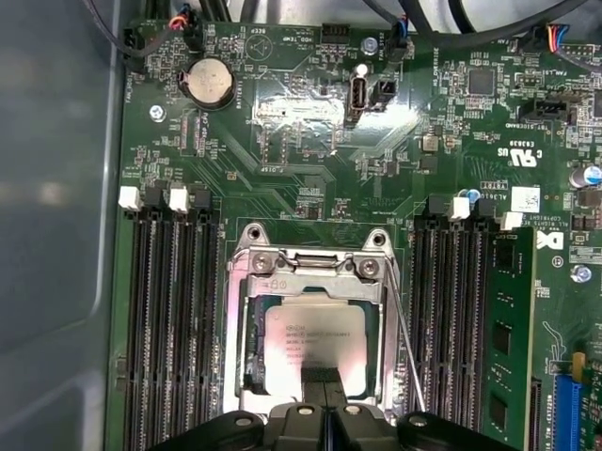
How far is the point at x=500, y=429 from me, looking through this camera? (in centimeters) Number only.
14.8
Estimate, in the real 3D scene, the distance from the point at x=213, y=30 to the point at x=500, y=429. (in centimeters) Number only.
21.0
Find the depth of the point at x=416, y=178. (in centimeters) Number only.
16.8
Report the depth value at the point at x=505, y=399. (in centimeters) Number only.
14.6
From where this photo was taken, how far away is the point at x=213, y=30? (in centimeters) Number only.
16.9
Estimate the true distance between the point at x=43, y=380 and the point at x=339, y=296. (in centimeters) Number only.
11.3
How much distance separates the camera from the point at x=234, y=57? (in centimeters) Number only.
16.9
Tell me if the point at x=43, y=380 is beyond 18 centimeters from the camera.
nope
